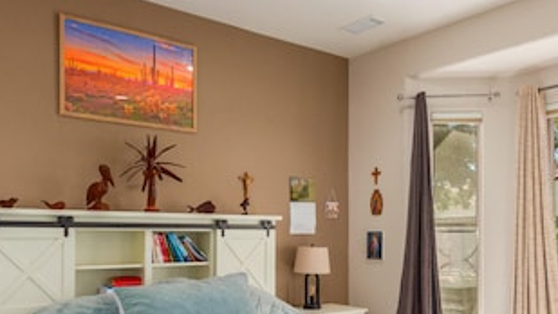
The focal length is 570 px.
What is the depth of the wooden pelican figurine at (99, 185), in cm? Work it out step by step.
Opposite edges: (105, 164), (95, 210)
Real span ≈ 28.6 cm
Span in the image = sqrt((105 - 95)^2 + (210 - 164)^2) = 47 px
Distance = focal length * real span / span in the image = 570 * 28.6 / 47 = 346.9 cm
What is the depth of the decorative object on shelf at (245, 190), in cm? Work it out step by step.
Opposite edges: (244, 171), (247, 214)
Real span ≈ 32.3 cm
Span in the image = sqrt((247 - 244)^2 + (214 - 171)^2) = 43 px
Distance = focal length * real span / span in the image = 570 * 32.3 / 43 = 428.2 cm
